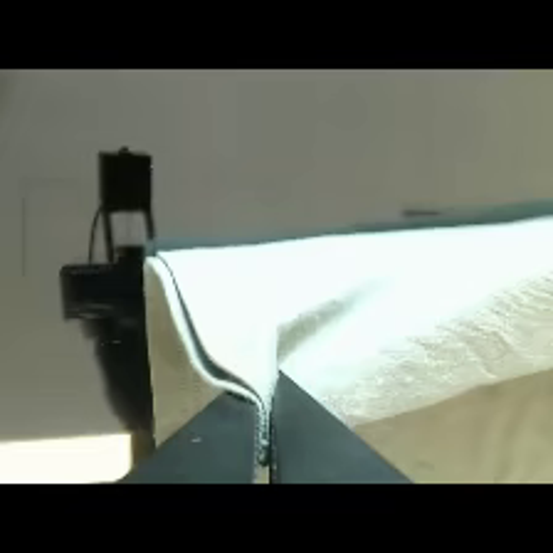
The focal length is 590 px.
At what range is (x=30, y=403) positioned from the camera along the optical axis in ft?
0.874

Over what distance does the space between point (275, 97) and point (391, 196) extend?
0.071 m

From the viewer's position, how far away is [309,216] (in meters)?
0.274

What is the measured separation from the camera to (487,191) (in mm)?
288

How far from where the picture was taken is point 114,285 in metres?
0.264

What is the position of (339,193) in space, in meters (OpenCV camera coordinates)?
(0.038, -0.043, 0.275)

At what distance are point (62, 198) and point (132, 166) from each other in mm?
32

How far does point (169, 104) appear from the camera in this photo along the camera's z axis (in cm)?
25.4

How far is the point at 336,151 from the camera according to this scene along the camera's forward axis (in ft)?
0.888

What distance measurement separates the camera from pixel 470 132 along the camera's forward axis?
11.06 inches

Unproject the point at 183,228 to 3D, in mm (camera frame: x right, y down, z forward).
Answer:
(-33, -26, 265)

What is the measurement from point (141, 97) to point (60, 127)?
36 millimetres

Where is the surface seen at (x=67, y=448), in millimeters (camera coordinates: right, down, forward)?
(-88, 75, 273)

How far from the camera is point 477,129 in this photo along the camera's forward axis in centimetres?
28.1

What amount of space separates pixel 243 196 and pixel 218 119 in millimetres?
35

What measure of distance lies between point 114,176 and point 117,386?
95 millimetres

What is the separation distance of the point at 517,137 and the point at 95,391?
23.3 centimetres

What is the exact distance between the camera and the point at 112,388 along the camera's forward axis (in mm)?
272
